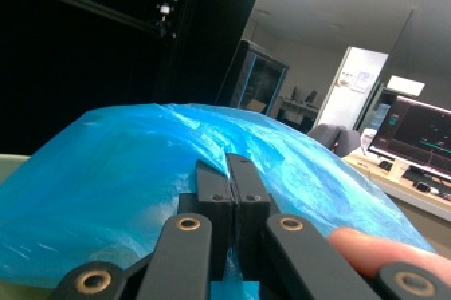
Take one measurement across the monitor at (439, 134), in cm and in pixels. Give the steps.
Actual size ≈ 33.5 cm
Edges: (425, 171), (448, 112)
Apparent size = sqrt((448 - 425)^2 + (171 - 112)^2) = 63 px
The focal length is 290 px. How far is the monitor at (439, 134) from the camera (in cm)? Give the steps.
Distance from the camera = focal length * actual size / apparent size = 290 * 33.5 / 63 = 154.2 cm
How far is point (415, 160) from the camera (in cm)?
165.4
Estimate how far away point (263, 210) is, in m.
0.081
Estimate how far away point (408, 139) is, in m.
1.658
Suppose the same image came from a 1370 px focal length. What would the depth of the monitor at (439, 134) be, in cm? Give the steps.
Distance from the camera = focal length * actual size / apparent size = 1370 * 33.5 / 63 = 728.5 cm
